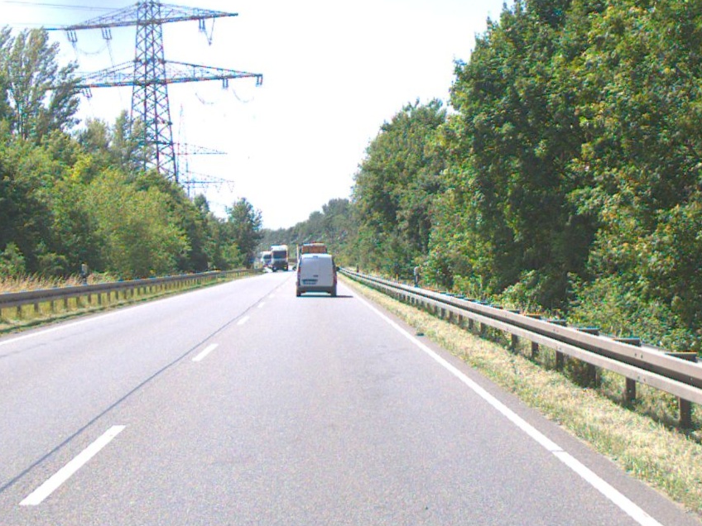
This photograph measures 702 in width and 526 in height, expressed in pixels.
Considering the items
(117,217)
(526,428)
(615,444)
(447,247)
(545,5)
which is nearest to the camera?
(615,444)

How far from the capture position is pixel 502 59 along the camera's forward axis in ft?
132

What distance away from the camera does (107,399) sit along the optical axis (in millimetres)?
14367

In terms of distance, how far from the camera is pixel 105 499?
27.5ft

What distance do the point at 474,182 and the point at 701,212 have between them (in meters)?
19.6

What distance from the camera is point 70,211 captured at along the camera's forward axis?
60.8 metres

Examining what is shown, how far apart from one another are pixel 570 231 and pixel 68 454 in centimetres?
3077

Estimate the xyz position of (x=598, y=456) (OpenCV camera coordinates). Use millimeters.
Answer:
(1945, 1447, 10514)

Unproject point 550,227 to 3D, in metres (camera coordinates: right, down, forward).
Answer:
(6.29, -1.06, 42.02)

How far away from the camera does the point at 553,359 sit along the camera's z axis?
17.9 meters

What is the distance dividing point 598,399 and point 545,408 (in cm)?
81

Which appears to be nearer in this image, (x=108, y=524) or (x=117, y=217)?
(x=108, y=524)

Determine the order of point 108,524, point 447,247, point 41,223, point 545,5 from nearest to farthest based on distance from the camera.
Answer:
point 108,524 < point 545,5 < point 41,223 < point 447,247

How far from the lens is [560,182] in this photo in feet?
135

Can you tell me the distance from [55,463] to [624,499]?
13.4ft

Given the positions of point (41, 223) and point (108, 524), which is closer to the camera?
point (108, 524)

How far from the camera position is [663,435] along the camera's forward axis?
440 inches

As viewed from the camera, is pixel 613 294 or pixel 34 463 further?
pixel 613 294

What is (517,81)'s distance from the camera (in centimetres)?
3815

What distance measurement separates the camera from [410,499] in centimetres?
858

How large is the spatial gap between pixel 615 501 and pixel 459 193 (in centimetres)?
4224

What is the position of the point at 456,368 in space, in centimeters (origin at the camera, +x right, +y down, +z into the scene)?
(149, 142, 1885)

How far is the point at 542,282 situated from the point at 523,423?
2949cm
